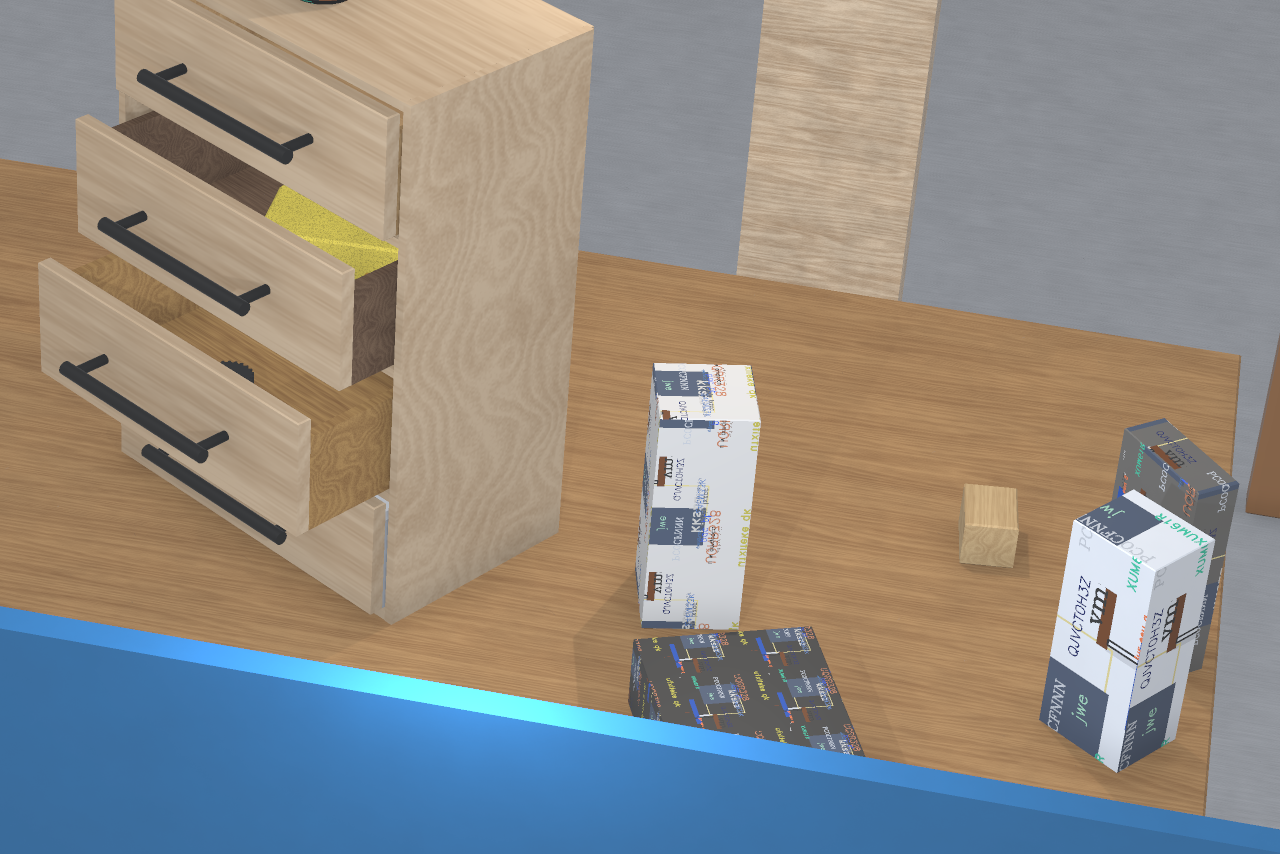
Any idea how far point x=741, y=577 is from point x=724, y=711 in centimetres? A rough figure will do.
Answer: 17 cm
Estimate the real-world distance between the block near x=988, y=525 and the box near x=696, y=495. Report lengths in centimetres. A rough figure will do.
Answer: 27 cm
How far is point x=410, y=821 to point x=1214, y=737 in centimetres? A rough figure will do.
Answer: 221 cm
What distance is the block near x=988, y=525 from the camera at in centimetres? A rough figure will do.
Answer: 266 cm
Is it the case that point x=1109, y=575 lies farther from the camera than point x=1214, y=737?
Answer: no
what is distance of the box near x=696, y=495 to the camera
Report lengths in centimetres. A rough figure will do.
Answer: 252 cm
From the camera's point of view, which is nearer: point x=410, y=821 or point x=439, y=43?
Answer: point x=410, y=821
